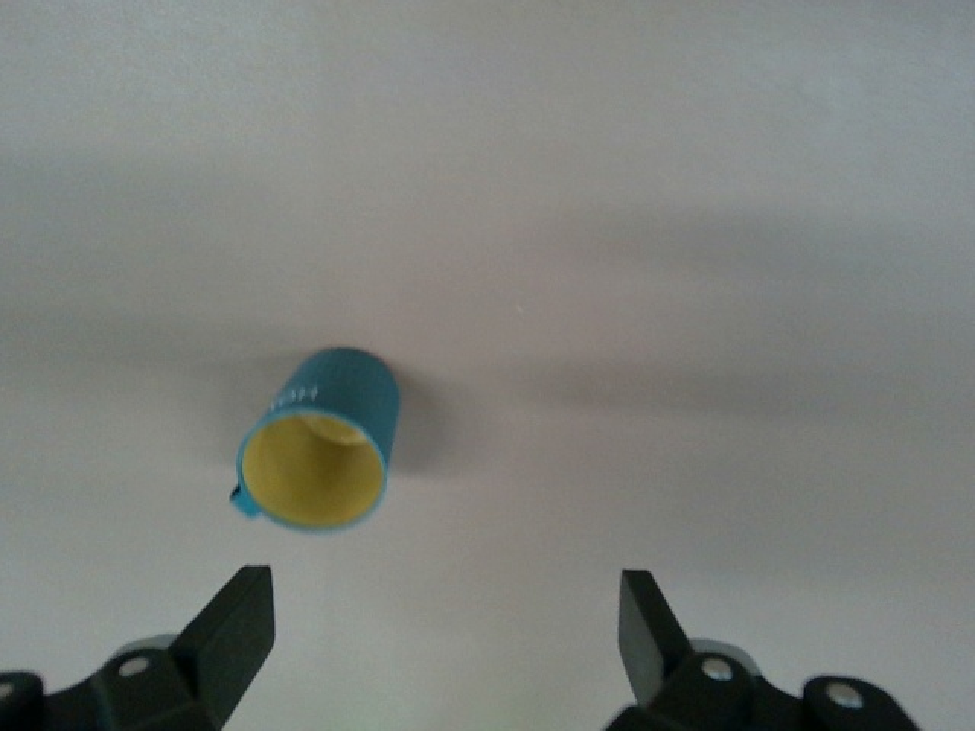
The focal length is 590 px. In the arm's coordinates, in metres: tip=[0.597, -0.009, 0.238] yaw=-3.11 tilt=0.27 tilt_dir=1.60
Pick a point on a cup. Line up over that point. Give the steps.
Cup: pixel (313, 463)
Going straight down, the gripper lands at: (470, 321)
Offset right in the picture ≈ -0.108 m
Offset up in the picture ≈ -0.091 m
Picture right, in the arm's axes = (cos(yaw), sin(yaw)) = (cos(-3.11), sin(-3.11)) = (-1.000, -0.032)
Picture up, in the arm's axes = (-sin(yaw), cos(yaw)) = (0.032, -1.000)
Move = offset right × picture right + offset up × picture up = -0.108 × (-1.000, -0.032) + (-0.091) × (0.032, -1.000) = (0.105, 0.094) m
Target = tip + move = (0.597, -0.009) + (0.105, 0.094) = (0.702, 0.085) m
Distance to move = √(0.105² + 0.094²) = 0.141 m
Lined up before moving (within 0.02 m)? 0.141 ≥ 0.02, so no
